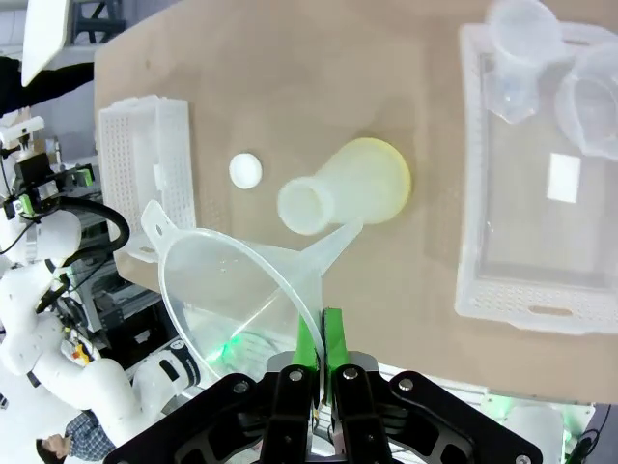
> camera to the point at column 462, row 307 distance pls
~0.335 meters.
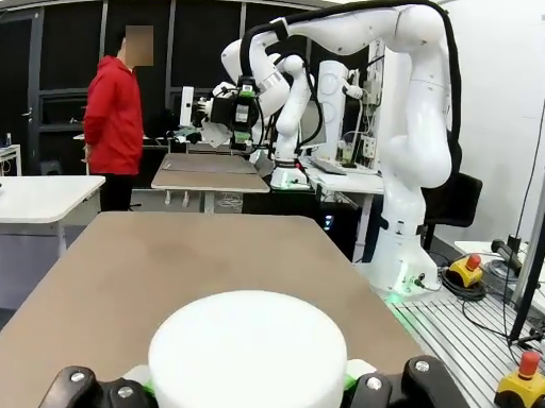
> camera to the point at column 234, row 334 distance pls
~0.101 meters.
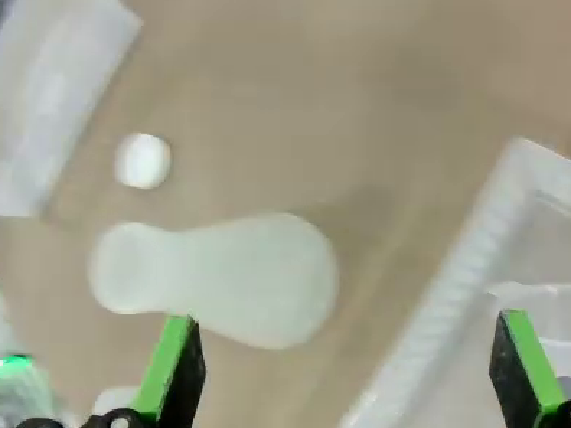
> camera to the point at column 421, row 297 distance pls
~0.350 meters.
